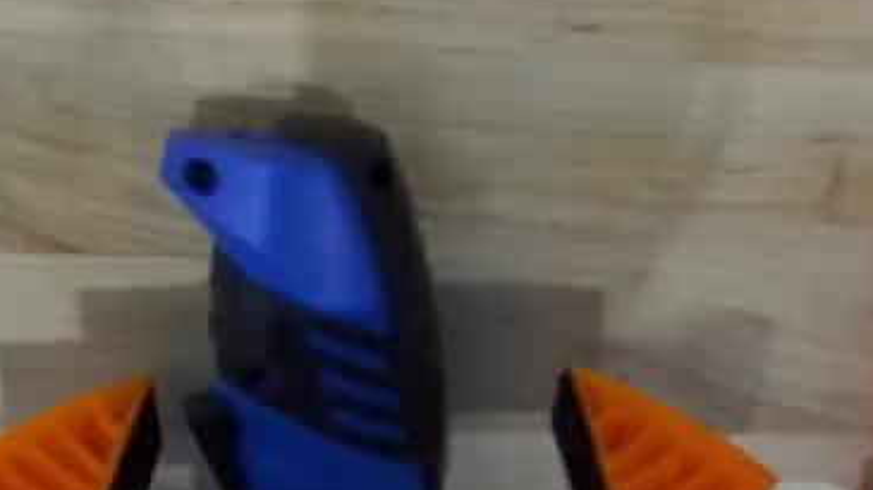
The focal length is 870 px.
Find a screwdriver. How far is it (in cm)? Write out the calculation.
Location: (324, 448)
Opposite edges: (210, 469), (443, 444)
Apparent size = √((443 - 210)² + (469 - 444)²) = 234 px
Physical size ≈ 5.0 cm
Distance = focal length · physical size / apparent size = 870 · 5.0 / 234 = 18.6 cm
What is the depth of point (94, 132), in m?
0.183
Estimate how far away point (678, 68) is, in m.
0.187
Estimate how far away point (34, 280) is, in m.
0.196
